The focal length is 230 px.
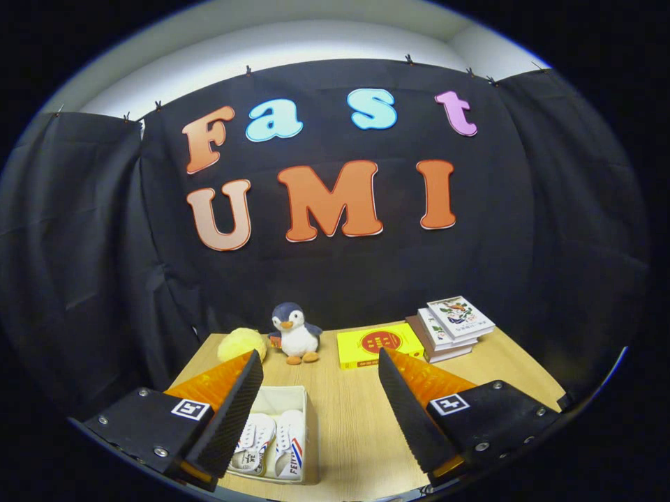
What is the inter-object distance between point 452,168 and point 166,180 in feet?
4.277

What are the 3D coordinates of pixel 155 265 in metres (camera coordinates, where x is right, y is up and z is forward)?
(-0.866, -0.070, 0.867)

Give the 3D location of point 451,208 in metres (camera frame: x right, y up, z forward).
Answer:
(0.476, 0.204, 0.840)

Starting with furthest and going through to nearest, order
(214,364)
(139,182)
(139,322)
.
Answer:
1. (139,182)
2. (139,322)
3. (214,364)

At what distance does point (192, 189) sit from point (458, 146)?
3.877 feet

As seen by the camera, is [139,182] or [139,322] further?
[139,182]

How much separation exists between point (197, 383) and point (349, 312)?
893 mm

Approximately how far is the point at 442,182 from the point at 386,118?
0.373 meters

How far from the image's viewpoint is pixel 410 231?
34.05 inches

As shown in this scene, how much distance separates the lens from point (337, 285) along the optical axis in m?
0.920

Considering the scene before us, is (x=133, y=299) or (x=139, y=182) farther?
(x=139, y=182)

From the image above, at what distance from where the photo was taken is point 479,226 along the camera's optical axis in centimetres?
84.6

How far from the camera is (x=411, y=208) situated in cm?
84.5

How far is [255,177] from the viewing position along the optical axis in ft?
2.761

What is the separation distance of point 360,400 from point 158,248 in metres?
1.136

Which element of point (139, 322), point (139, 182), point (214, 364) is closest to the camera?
point (214, 364)

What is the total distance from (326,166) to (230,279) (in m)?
0.690

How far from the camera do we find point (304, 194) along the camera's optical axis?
846mm

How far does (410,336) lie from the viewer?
2.238ft

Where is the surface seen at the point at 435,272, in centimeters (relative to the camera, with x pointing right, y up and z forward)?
(42.1, -9.8, 89.5)

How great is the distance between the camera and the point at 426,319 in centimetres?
72.4

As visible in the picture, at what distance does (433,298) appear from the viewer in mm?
918
